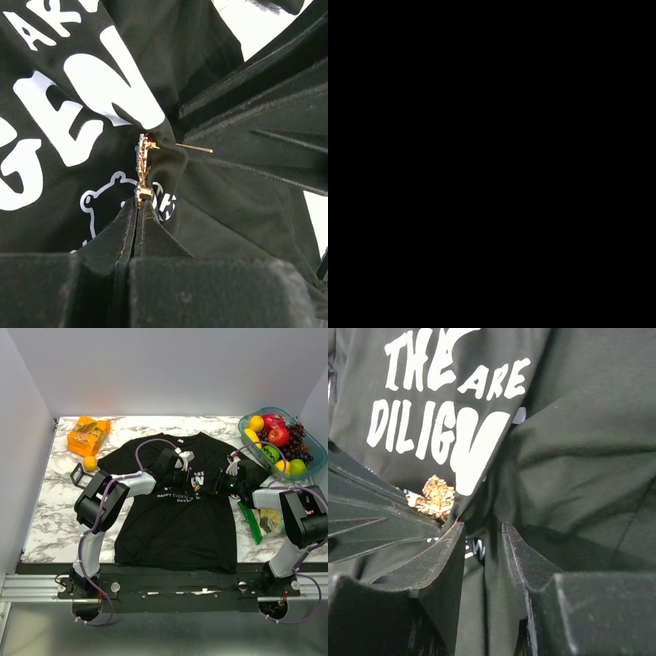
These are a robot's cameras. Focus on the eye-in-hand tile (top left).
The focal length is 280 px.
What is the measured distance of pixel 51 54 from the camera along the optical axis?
0.359ft

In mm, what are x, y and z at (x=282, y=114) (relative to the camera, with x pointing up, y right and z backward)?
(21, 51, -126)

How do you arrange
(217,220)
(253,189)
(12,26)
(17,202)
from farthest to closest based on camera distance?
(253,189) → (217,220) → (17,202) → (12,26)

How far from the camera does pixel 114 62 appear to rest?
0.120m

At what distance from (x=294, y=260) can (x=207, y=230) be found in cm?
14.8

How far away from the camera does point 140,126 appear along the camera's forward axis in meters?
0.127

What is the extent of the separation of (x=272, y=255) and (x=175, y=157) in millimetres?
186

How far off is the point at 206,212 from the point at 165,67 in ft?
0.340

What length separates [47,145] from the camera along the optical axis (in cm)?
12.8

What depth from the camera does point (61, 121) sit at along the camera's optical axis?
129mm

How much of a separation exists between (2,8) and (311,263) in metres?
0.367

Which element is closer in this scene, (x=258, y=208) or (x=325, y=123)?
(x=325, y=123)

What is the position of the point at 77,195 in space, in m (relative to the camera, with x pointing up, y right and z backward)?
(-0.016, -0.044, -0.141)

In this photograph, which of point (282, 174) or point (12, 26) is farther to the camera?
point (282, 174)

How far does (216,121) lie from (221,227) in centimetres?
10.6

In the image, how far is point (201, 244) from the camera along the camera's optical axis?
0.664 feet

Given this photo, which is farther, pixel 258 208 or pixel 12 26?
pixel 258 208

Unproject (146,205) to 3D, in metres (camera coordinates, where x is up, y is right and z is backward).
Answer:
(-0.019, -0.008, -0.131)

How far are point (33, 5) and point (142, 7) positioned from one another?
5.4 centimetres

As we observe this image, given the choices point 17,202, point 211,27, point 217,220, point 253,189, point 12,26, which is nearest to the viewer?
point 12,26

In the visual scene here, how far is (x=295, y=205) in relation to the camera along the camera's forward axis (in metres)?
0.287

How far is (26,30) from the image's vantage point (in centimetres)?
10.7

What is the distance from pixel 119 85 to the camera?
0.121 m
